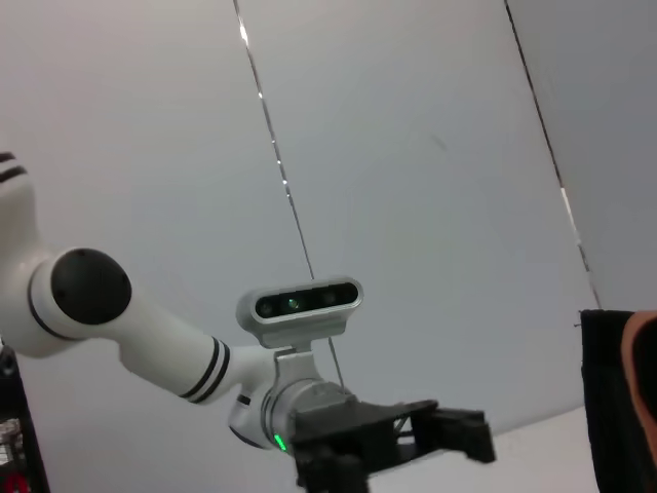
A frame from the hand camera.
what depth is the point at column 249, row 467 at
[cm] Roughly 84.0 cm
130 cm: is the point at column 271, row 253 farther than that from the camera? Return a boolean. False
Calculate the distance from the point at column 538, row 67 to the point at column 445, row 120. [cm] Roughly 16.2 cm
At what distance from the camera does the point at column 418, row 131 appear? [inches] Roughly 36.1 in
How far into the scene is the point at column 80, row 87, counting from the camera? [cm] Roughly 83.1 cm
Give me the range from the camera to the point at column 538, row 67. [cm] Roughly 93.7 cm
